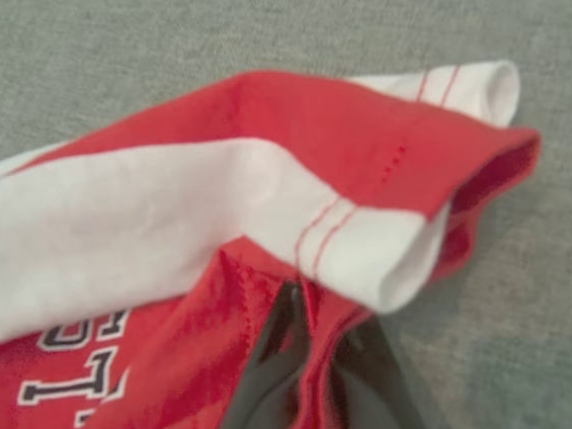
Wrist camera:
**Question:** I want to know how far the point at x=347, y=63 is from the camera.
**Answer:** Roughly 126 millimeters

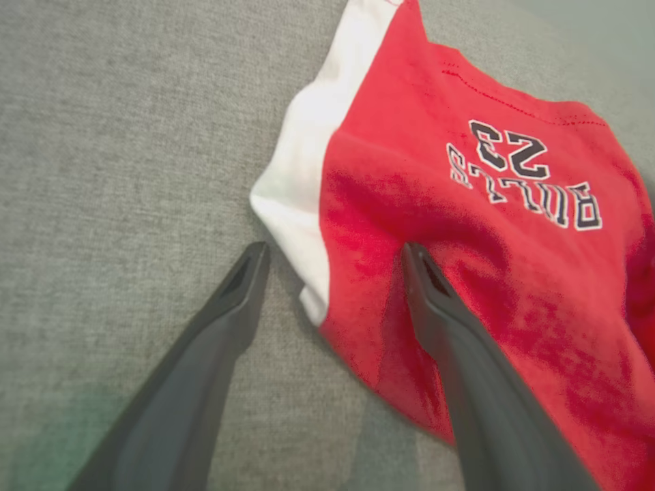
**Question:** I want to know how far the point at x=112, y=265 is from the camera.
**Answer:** Roughly 79 millimeters

